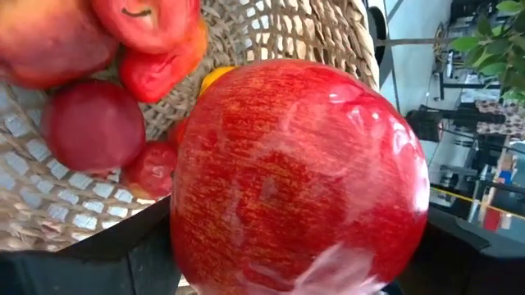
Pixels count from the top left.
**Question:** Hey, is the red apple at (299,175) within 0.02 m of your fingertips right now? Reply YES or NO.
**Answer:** NO

